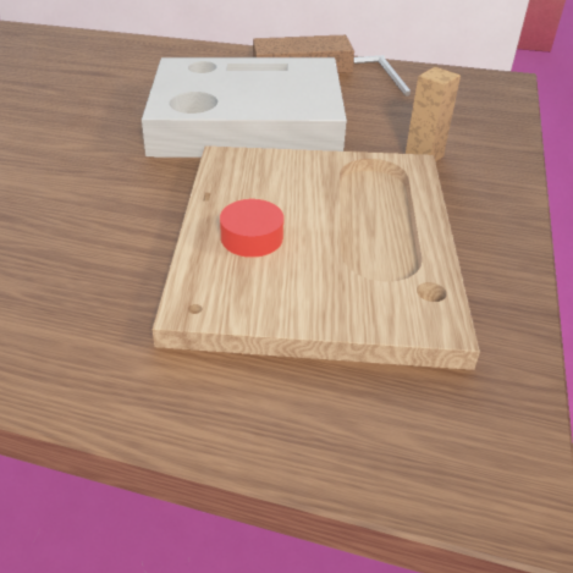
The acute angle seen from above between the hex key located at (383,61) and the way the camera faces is 13 degrees.
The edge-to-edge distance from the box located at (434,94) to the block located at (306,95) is 5.1cm.
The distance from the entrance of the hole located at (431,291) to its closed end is 1.2cm.
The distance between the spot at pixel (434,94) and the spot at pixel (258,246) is 19.6cm.
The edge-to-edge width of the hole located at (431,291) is 1.8cm.
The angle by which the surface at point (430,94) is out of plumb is 0 degrees.
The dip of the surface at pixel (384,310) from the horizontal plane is 0 degrees.
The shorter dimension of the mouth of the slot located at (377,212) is 5.1cm.
